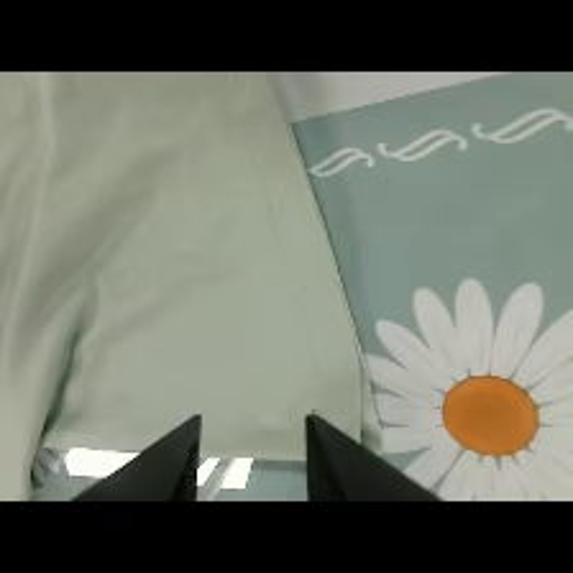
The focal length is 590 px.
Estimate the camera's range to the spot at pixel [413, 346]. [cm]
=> 25.2 cm
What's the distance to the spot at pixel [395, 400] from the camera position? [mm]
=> 265 mm
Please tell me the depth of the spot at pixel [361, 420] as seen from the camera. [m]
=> 0.276 m
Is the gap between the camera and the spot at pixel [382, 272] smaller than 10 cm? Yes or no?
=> No
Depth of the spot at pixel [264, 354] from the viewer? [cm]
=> 28.7 cm
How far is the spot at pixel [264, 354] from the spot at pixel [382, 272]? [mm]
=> 73 mm
